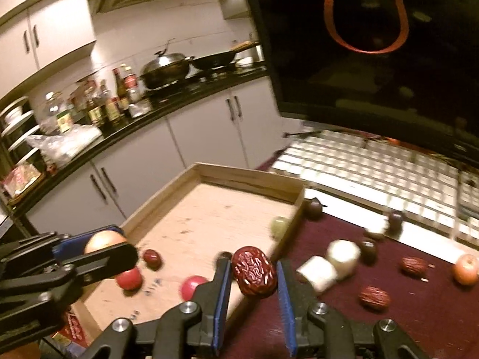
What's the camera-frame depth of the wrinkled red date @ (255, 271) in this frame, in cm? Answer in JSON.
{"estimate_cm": 11.5}
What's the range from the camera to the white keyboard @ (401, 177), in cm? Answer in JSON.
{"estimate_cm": 25.9}
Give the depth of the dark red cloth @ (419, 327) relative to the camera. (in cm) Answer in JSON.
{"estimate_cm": 14.7}
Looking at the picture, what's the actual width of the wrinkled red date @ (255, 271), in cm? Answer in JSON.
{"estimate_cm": 2.1}
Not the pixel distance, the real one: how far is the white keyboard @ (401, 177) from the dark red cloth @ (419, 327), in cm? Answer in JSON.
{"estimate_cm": 19.8}
